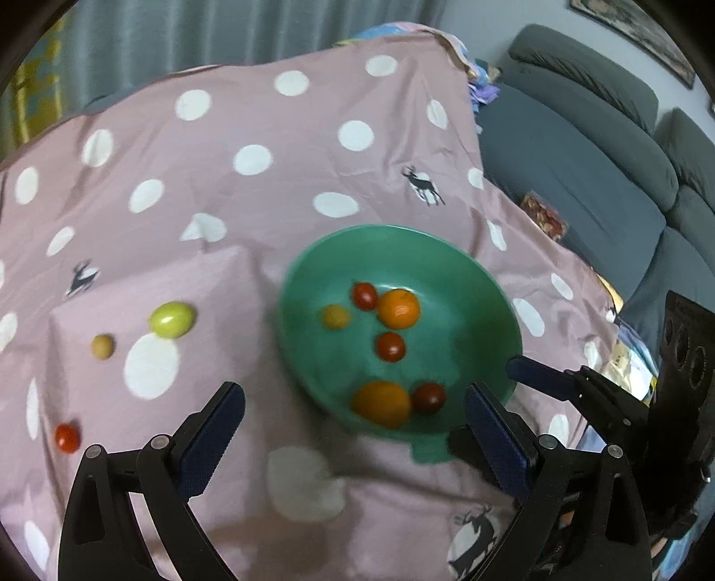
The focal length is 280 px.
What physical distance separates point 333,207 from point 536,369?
0.347m

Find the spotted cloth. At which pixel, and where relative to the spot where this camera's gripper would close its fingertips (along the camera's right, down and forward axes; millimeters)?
(250, 215), offset (-148, -163, 227)

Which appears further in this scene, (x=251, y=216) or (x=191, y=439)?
(x=251, y=216)

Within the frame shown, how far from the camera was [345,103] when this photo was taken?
444 mm

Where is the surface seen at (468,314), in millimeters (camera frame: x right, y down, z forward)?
(123, 11, 278)

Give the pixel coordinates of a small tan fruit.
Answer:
(103,347)

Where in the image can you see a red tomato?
(67, 438)

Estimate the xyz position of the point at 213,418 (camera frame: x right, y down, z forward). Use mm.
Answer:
(-49, 39, 80)

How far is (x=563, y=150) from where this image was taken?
0.478 metres

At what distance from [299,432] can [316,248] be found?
151 mm

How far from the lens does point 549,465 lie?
5.2cm

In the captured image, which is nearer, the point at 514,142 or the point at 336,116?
the point at 336,116

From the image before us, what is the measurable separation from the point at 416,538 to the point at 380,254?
27.6cm

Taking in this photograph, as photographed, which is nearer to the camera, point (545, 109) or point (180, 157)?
point (180, 157)

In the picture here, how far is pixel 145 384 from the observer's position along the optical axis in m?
0.201

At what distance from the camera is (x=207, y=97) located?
1.153 ft

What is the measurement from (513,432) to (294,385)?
0.168 m

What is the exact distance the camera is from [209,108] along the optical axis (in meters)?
0.362

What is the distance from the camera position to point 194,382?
0.215 meters

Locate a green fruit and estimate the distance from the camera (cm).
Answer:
[172,318], 21.9 cm

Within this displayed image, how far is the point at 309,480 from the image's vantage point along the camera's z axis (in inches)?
6.40
